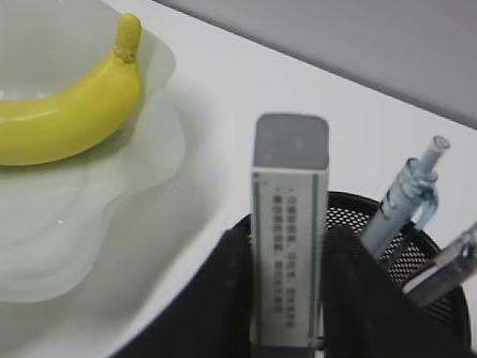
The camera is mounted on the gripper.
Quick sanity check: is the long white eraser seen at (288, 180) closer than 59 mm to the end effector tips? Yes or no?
yes
